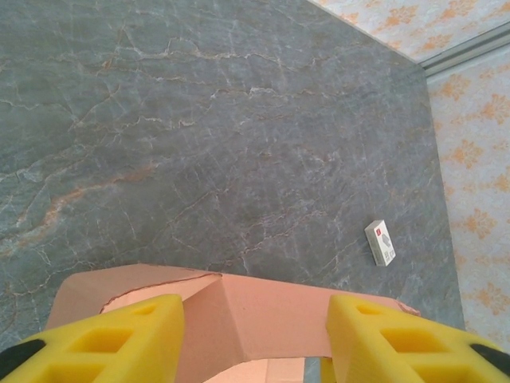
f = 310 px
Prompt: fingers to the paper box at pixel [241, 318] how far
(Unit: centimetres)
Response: 3.2

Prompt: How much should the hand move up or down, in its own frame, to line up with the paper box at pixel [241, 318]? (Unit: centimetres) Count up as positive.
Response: -2.6

